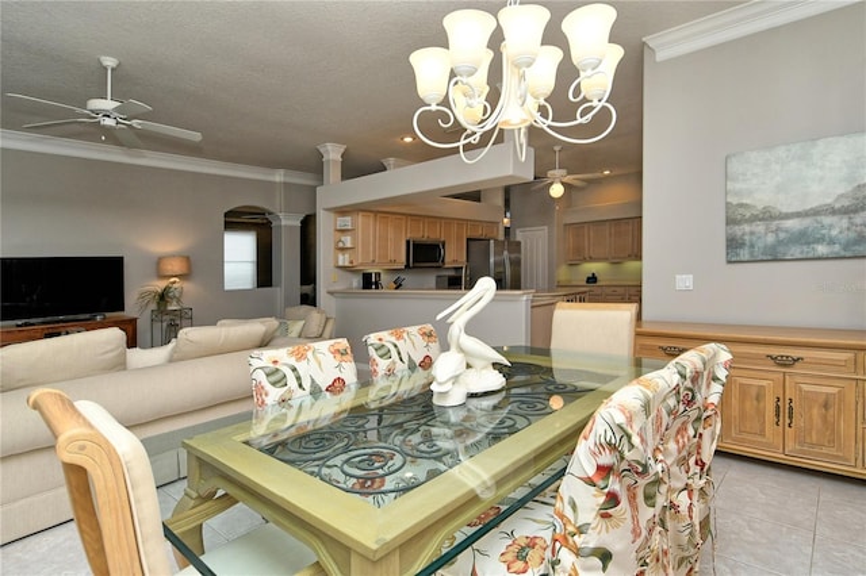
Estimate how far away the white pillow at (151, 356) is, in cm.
265.6
